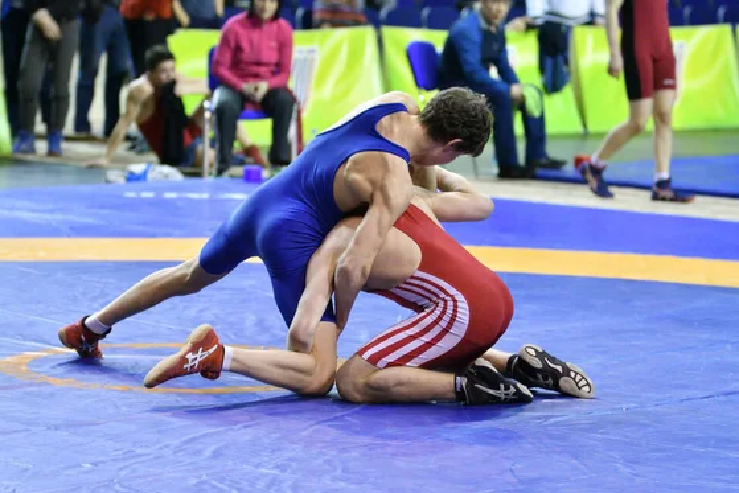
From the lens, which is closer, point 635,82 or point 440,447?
point 440,447

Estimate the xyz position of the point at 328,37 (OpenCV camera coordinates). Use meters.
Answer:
(-0.33, -1.70, 19.00)

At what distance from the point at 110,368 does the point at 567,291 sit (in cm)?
276

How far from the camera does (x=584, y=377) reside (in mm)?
6634

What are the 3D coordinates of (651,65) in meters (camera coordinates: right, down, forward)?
(1.67, -1.07, 13.86)

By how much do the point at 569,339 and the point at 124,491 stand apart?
10.1 ft

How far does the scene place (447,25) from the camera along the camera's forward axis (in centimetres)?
2174

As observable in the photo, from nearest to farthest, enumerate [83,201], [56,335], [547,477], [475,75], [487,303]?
[547,477], [487,303], [56,335], [83,201], [475,75]

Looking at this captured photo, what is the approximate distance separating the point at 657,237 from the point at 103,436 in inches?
254

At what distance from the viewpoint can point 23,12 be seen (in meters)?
17.7

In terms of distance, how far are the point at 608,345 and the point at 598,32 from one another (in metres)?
13.6

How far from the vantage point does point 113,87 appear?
19.1m

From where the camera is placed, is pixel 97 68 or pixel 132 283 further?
pixel 97 68

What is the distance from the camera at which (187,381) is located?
22.8 feet

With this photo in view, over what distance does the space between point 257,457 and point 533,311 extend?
10.9 feet

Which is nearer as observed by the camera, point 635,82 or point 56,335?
point 56,335

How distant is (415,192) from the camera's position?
7096mm

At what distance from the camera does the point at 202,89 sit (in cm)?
1646

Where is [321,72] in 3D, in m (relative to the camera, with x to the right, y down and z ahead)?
(-0.39, -1.43, 19.08)

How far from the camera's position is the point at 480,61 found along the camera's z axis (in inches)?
643

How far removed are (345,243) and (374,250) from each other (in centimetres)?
26

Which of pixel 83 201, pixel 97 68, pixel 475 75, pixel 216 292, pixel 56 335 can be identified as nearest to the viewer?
pixel 56 335

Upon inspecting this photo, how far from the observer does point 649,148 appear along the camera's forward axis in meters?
19.7
